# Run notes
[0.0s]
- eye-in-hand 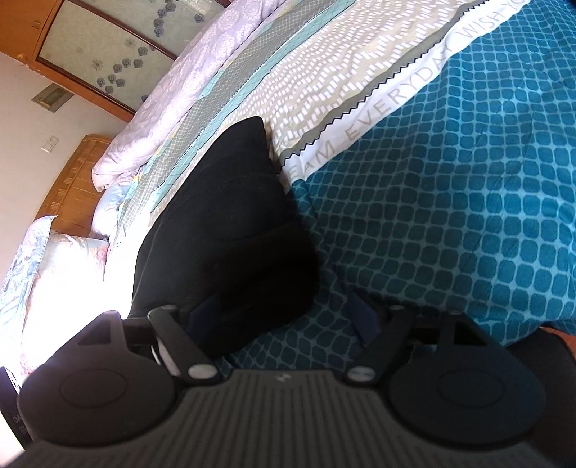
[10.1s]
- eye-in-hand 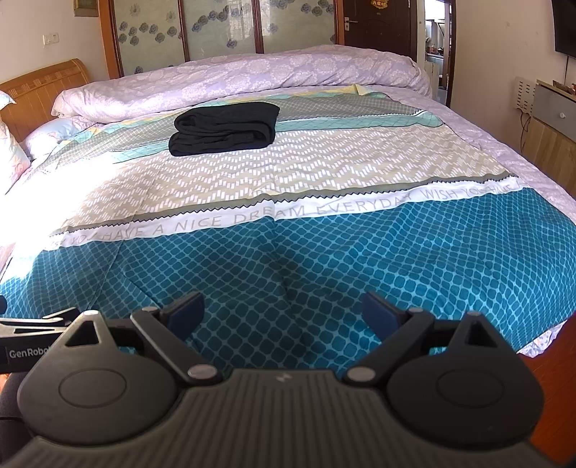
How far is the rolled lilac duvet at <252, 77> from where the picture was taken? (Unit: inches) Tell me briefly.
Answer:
Depth: 39.5 in.
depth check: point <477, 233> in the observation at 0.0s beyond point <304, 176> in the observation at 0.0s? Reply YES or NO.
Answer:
NO
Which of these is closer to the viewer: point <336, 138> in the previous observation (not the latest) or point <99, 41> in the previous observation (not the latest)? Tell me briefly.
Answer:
Point <336, 138> in the previous observation (not the latest) is closer to the camera.
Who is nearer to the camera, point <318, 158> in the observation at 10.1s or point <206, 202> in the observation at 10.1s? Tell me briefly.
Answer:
That's point <206, 202> in the observation at 10.1s.
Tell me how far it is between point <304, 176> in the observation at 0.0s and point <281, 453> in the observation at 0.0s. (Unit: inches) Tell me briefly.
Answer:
The distance is about 8.8 in.
